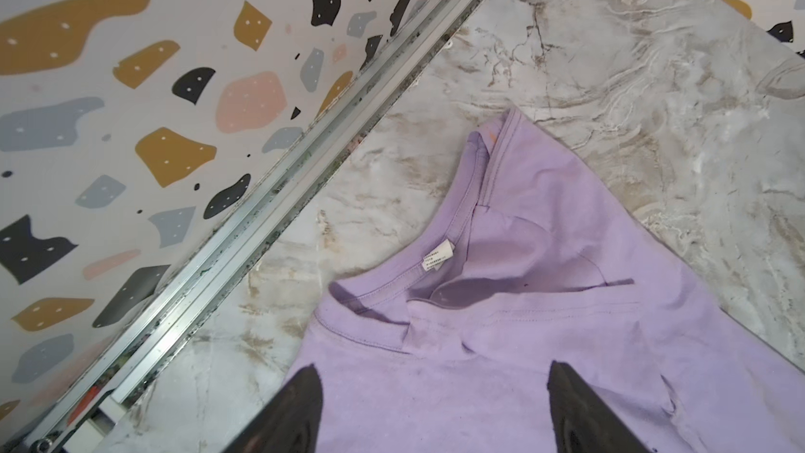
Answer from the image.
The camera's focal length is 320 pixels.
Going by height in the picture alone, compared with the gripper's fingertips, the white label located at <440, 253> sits higher.
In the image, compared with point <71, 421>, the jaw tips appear higher.
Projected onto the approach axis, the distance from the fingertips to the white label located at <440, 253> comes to 16.0 centimetres.
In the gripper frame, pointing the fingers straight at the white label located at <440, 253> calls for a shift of 0.7 centimetres to the right and 7.0 centimetres down.
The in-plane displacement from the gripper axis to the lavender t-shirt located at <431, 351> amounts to 0.2 centimetres to the left and 12.3 centimetres down.
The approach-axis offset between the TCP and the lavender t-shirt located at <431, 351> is 11.4 centimetres.
